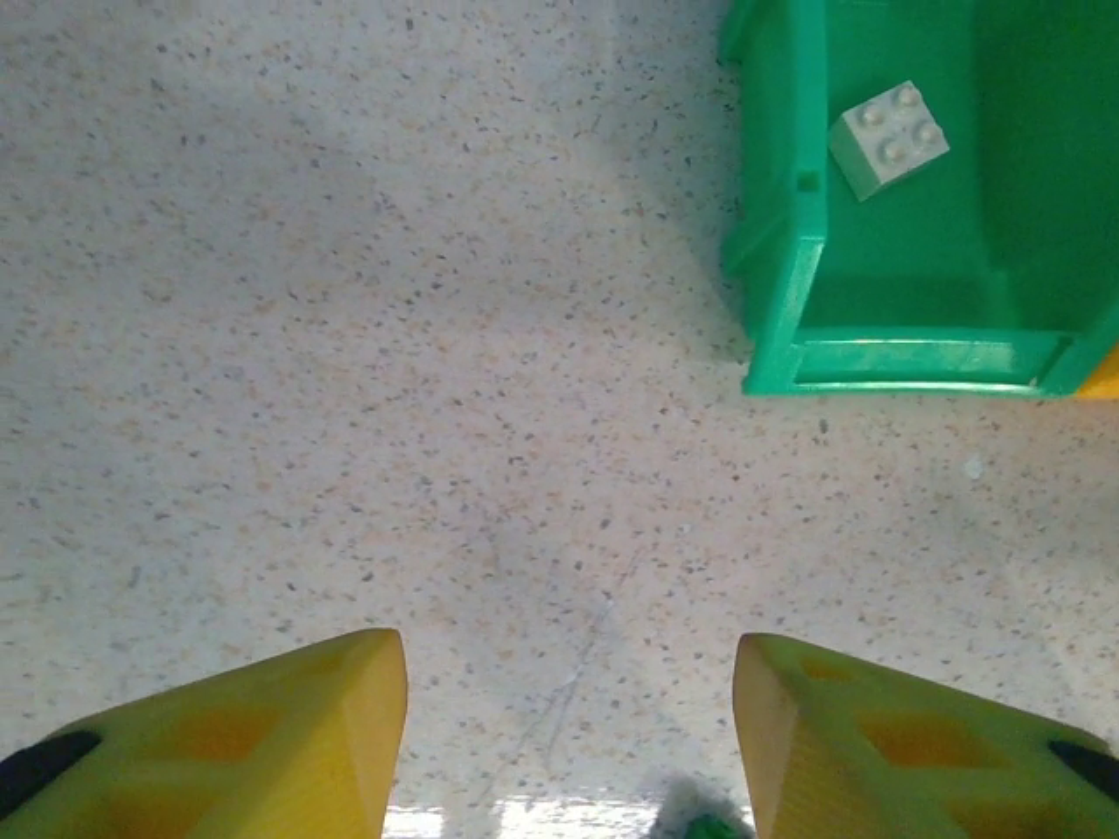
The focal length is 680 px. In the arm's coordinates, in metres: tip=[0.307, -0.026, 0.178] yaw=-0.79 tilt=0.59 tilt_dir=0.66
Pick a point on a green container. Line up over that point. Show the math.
Green container: at (784, 298)
Spot straight below the gripper: (534, 559)
Error right in the image ≈ 0.075 m
Error up in the image ≈ 0.084 m
Image right, in the arm's axes = (cos(yaw), sin(yaw)) = (cos(-0.79), sin(-0.79)) = (0.704, -0.710)
Image up, in the arm's axes = (-sin(yaw), cos(yaw)) = (0.710, 0.704)
Move = error right · image right + error up · image up = 0.075 · (0.704, -0.710) + 0.084 · (0.710, 0.704) = (0.112, 0.006) m
New position = tip + move = (0.307, -0.026) + (0.112, 0.006) = (0.419, -0.020) m
Distance to move = √(0.112² + 0.006²) = 0.112 m
Lined up already (within 0.02 m)? 0.112 ≥ 0.02, so no
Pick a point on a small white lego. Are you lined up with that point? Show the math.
Small white lego: at (889, 138)
Spot straight below the gripper: (534, 559)
Error right in the image ≈ 0.134 m
Error up in the image ≈ 0.160 m
Image right, in the arm's axes = (cos(yaw), sin(yaw)) = (cos(-0.79), sin(-0.79)) = (0.704, -0.710)
Image up, in the arm's axes = (-sin(yaw), cos(yaw)) = (0.710, 0.704)
Move = error right · image right + error up · image up = 0.134 · (0.704, -0.710) + 0.160 · (0.710, 0.704) = (0.208, 0.017) m
New position = tip + move = (0.307, -0.026) + (0.208, 0.017) = (0.515, -0.009) m
Distance to move = √(0.208² + 0.017²) = 0.209 m
Lined up (within 0.02 m)? 0.209 ≥ 0.02, so no
